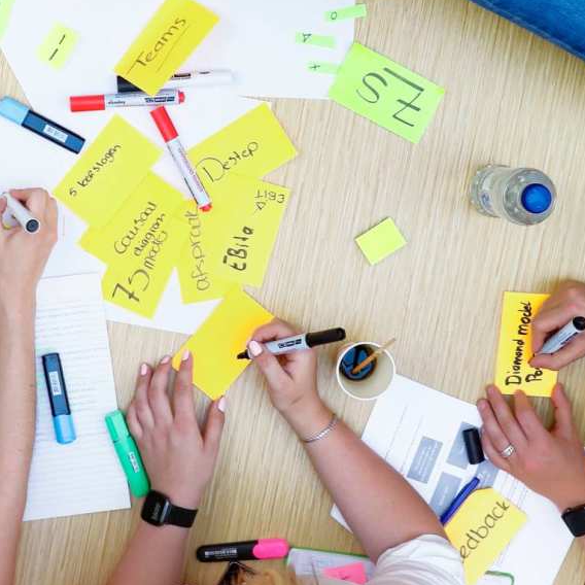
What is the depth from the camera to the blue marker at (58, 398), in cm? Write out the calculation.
Edges: (50, 352), (67, 444)
Actual span parallel to the image plane ≈ 12.3 cm
Span in pixels = √((67 - 50)² + (444 - 352)²) = 94 px
Focal length ≈ 880 px
Depth = focal length · actual span / span in pixels = 880 · 12.3 / 94 = 115.1 cm
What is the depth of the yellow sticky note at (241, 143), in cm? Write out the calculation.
Edges: (200, 178), (283, 127)
Actual span parallel to the image plane ≈ 12.6 cm
Span in pixels = √((283 - 200)² + (178 - 127)²) = 97 px
Depth = focal length · actual span / span in pixels = 880 · 12.6 / 97 = 114.3 cm
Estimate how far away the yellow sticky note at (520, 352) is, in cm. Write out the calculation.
Edges: (538, 293), (529, 397)
Actual span parallel to the image plane ≈ 13.6 cm
Span in pixels = √((538 - 529)² + (397 - 293)²) = 104 px
Depth = focal length · actual span / span in pixels = 880 · 13.6 / 104 = 115.1 cm
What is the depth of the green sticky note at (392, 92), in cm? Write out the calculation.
Edges: (338, 67), (432, 119)
Actual span parallel to the image plane ≈ 13.7 cm
Span in pixels = √((432 - 338)² + (119 - 67)²) = 107 px
Depth = focal length · actual span / span in pixels = 880 · 13.7 / 107 = 112.7 cm
